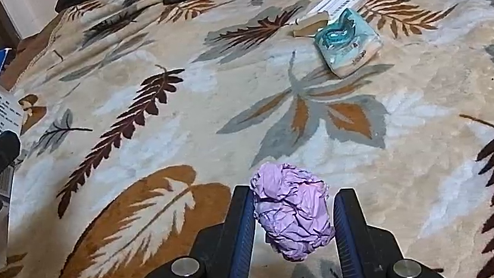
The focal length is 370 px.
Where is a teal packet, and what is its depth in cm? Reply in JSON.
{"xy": [349, 44], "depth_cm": 35.3}
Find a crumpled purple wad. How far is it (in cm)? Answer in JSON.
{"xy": [293, 211], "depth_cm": 11.8}
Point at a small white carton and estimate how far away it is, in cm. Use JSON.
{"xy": [328, 13], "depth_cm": 40.9}
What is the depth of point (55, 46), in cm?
63.7
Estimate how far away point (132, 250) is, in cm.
24.1
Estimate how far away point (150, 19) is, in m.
0.606
